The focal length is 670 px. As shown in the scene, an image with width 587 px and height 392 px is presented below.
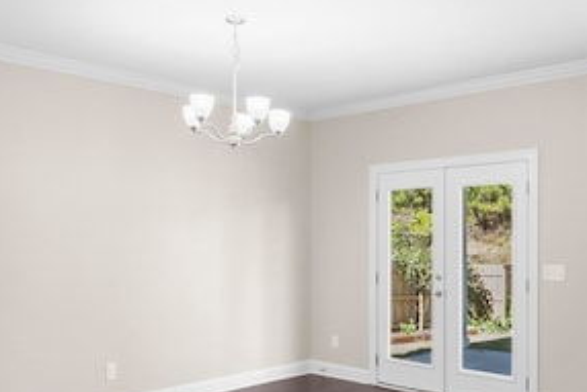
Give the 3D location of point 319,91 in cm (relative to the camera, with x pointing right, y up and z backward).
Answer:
(24, 94, -608)

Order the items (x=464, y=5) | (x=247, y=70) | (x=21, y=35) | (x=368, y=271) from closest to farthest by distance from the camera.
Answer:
(x=464, y=5) < (x=21, y=35) < (x=247, y=70) < (x=368, y=271)

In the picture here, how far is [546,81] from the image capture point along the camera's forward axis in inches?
205

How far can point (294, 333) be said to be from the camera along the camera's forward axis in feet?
22.2

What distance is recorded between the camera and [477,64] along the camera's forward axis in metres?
5.12

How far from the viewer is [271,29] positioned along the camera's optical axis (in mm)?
4299

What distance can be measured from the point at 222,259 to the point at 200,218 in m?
0.45

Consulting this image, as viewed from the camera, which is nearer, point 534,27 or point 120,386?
point 534,27

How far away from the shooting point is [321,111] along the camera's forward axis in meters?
6.85

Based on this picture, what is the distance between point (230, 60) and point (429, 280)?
8.58 feet

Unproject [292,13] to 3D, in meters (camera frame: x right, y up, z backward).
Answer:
(0.00, 1.07, -3.98)

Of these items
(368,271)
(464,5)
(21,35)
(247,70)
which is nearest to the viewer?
(464,5)

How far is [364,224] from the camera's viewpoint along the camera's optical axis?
6485mm

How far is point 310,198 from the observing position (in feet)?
22.9

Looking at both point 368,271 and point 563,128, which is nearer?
point 563,128

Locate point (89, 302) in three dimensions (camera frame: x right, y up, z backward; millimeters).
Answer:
(-1558, -825, -5137)

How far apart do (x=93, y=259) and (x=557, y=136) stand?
3.72 meters

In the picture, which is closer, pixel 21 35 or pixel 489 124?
pixel 21 35

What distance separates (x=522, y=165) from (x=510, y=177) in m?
0.14

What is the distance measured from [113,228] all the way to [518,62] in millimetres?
3388

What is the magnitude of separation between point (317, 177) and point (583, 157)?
277 centimetres

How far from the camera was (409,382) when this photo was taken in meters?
6.01

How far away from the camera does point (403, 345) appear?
241 inches
